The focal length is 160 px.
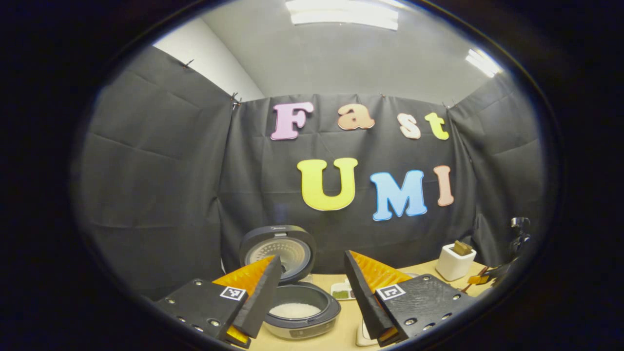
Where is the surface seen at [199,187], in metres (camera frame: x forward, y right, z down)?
(0.793, -0.716, 0.078)

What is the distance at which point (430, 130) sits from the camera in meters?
0.920

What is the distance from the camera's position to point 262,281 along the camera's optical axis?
0.096 meters

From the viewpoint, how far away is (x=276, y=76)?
7.443 ft

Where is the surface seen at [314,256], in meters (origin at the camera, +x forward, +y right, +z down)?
(0.514, 0.006, 0.339)

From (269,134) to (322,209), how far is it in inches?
28.01

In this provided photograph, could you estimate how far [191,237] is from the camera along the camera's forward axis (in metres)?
0.640

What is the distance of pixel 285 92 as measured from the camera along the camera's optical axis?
107.14 inches

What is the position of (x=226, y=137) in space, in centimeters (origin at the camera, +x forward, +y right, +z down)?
(110.9, -70.6, -36.8)

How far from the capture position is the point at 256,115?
1142 millimetres

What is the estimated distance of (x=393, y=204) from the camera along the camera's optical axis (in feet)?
2.836

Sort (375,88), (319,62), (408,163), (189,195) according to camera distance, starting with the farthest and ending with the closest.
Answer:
(375,88) > (319,62) > (408,163) > (189,195)

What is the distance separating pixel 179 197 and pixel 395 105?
5.469ft

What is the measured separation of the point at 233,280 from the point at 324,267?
951 mm

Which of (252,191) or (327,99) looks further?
(327,99)

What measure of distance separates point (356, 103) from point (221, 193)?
1.289 metres

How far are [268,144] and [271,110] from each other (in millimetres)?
360

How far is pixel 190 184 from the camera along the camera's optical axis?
732mm

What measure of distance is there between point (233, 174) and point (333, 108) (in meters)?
0.936

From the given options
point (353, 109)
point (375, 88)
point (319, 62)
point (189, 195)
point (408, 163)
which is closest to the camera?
point (189, 195)

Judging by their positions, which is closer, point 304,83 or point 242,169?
point 242,169

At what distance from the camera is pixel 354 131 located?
101.2 centimetres

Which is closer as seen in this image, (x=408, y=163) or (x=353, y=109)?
(x=408, y=163)
